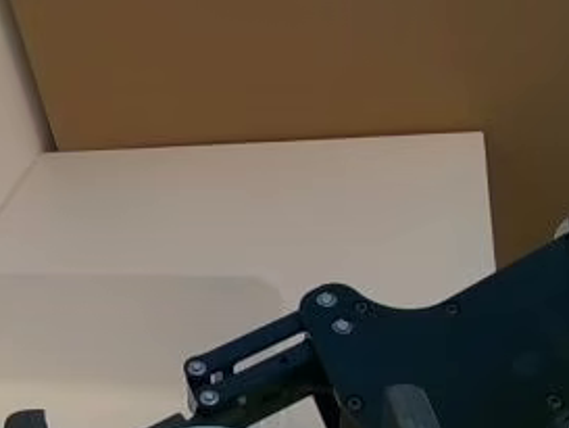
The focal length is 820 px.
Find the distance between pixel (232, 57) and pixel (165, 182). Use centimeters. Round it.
15 centimeters
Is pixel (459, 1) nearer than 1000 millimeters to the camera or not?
yes
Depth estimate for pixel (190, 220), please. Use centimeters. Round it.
79 centimeters
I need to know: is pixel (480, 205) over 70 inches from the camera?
no
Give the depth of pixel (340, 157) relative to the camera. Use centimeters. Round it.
84 centimeters
